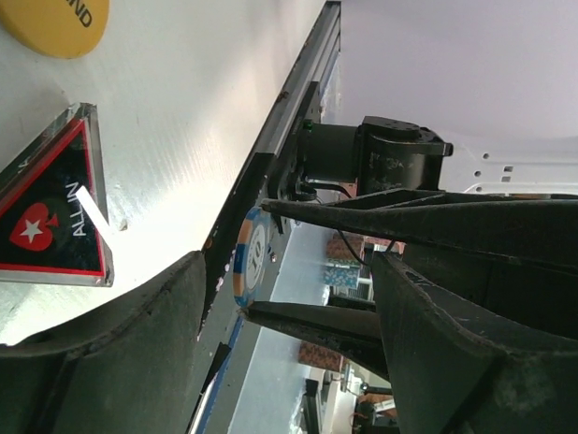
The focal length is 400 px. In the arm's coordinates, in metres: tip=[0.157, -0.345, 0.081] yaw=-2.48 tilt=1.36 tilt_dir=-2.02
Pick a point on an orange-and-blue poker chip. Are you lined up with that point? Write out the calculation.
Orange-and-blue poker chip: at (252, 270)
Spot straight below the gripper: (288, 258)
Error right in the image ≈ -0.001 m
Error up in the image ≈ -0.007 m
Image right, in the arm's axes = (cos(yaw), sin(yaw)) = (cos(-2.48), sin(-2.48)) = (-0.789, -0.614)
Image up, in the arm's axes = (-sin(yaw), cos(yaw)) = (0.614, -0.789)
Move = error right × image right + error up × image up = -0.001 × (-0.789, -0.614) + (-0.007) × (0.614, -0.789) = (-0.004, 0.006) m
New position = tip + move = (0.157, -0.345) + (-0.004, 0.006) = (0.153, -0.339) m
Length of the move = √((-0.004)² + 0.006²) = 0.007 m
Lined up (within 0.02 m)? 0.007 < 0.02, so yes
